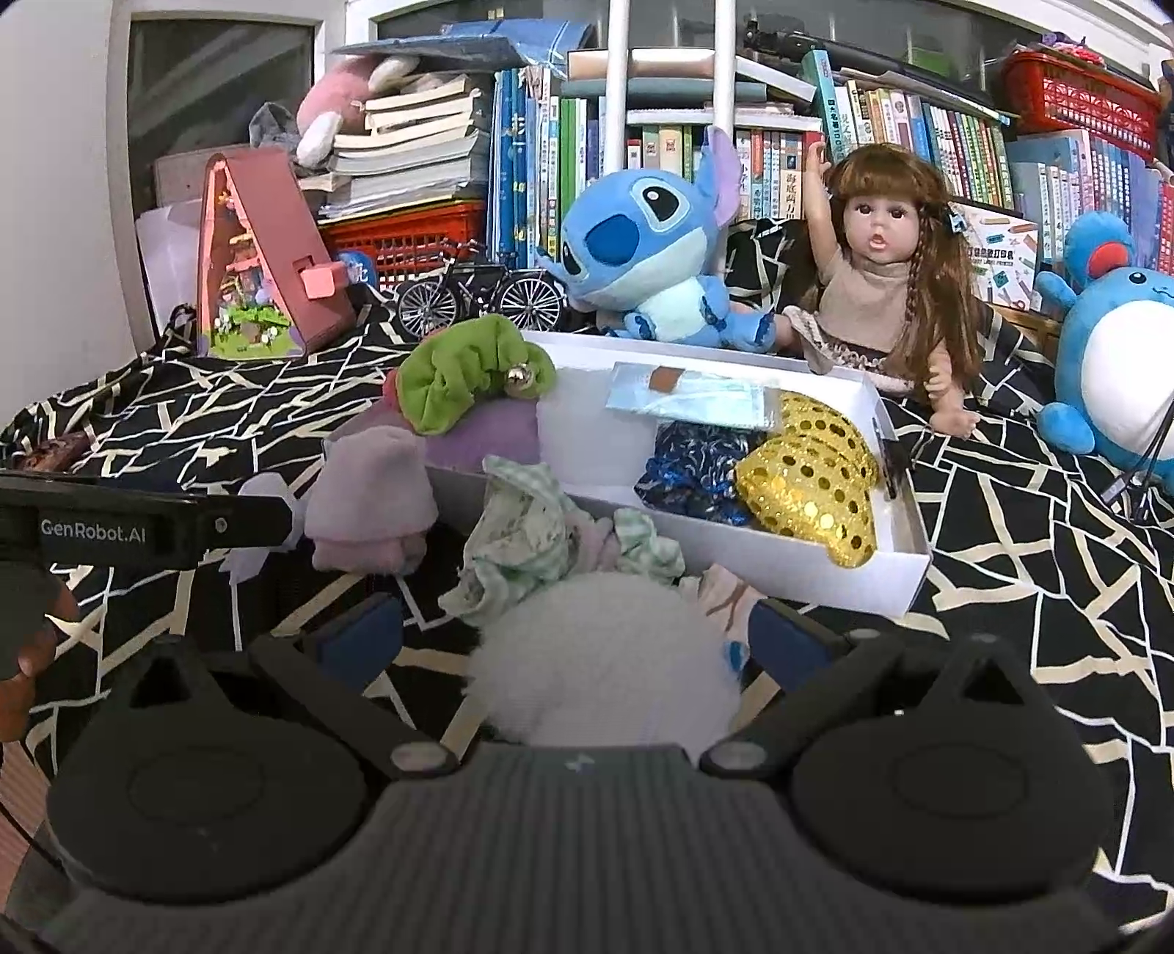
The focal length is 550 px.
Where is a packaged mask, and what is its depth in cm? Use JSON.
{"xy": [690, 396], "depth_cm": 25.3}
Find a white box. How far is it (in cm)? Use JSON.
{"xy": [807, 573], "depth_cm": 20.5}
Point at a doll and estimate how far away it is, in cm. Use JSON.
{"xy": [880, 279], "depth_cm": 38.3}
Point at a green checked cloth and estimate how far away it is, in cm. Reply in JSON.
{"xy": [543, 543], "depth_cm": 17.8}
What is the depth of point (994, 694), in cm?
6.1
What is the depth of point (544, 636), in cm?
15.7
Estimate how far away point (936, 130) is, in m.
0.412
